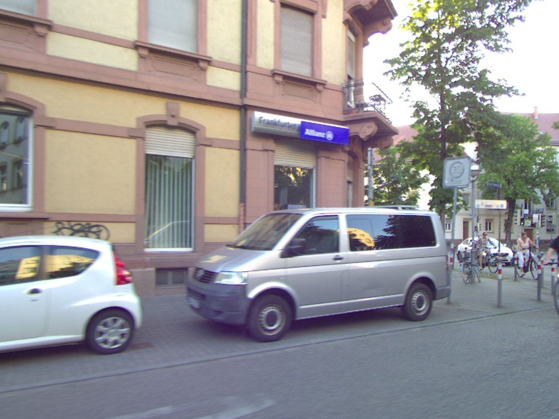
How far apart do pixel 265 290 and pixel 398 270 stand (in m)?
2.57

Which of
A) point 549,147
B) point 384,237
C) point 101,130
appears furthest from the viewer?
point 549,147

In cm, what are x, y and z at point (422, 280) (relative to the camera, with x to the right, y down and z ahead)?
(269, 128, 791)

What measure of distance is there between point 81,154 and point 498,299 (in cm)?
947

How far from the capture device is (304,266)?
6.47m

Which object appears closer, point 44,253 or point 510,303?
point 44,253

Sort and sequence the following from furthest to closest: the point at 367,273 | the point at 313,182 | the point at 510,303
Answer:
the point at 313,182 > the point at 510,303 > the point at 367,273

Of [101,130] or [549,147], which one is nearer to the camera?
[101,130]

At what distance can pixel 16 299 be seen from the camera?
5.06 meters

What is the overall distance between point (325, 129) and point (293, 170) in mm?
5364

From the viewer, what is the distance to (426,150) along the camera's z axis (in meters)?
15.9

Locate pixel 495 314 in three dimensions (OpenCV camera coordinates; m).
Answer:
(3.99, 1.87, 7.70)

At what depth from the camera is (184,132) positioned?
1065cm

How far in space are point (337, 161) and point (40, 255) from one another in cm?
870

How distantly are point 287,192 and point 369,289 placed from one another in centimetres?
1020

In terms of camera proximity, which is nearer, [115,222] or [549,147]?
[115,222]

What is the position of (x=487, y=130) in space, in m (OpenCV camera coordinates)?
(7.09, -2.58, 14.48)

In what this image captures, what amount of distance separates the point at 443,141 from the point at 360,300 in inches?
455

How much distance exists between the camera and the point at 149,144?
33.6 feet

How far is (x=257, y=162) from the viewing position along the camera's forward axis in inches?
440

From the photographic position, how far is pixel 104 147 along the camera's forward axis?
9595mm

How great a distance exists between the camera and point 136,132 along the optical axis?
32.4 feet

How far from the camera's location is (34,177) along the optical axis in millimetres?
8904
